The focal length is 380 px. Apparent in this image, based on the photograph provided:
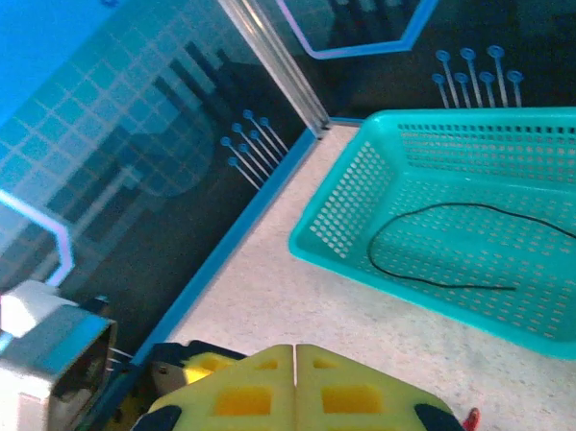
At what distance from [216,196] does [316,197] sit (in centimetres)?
29.6

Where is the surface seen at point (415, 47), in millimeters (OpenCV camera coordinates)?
(188, -247, 553)

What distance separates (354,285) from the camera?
540 millimetres

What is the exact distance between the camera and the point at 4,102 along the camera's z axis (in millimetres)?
525

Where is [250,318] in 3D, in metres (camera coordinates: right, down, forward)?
(-0.061, 0.168, 0.612)

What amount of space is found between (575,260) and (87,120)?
2.241 ft

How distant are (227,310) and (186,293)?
0.147 m

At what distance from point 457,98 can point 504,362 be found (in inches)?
15.36

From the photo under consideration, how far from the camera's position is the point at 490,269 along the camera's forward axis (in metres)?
0.443

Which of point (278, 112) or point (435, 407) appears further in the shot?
point (278, 112)

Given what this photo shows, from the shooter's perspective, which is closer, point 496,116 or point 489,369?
point 489,369

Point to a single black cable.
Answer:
(441, 285)

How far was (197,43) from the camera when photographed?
2.196ft

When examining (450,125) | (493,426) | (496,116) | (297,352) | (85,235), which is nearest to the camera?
(297,352)

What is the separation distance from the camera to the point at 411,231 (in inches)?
21.11

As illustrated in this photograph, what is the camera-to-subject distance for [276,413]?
61 millimetres

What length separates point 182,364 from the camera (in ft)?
0.697

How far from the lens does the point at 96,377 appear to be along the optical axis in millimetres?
174
